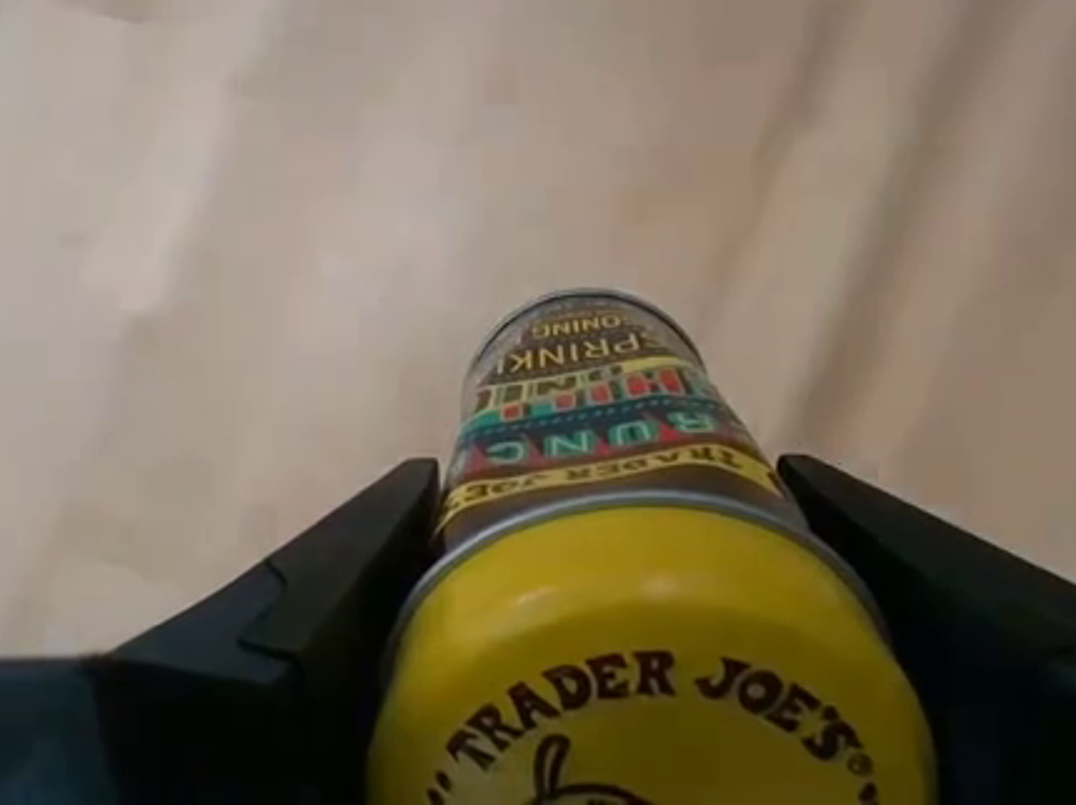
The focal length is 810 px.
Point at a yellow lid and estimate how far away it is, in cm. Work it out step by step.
Pixel: (644, 656)
Edges: (396, 655), (889, 655)
Size in the image = 889 - 396 = 493 px
Real size ≈ 4.0 cm
Distance from the camera = focal length * real size / size in the image = 810 * 4.0 / 493 = 6.6 cm
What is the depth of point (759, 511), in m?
0.071
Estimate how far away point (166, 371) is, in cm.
29.9
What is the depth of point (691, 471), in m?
0.079
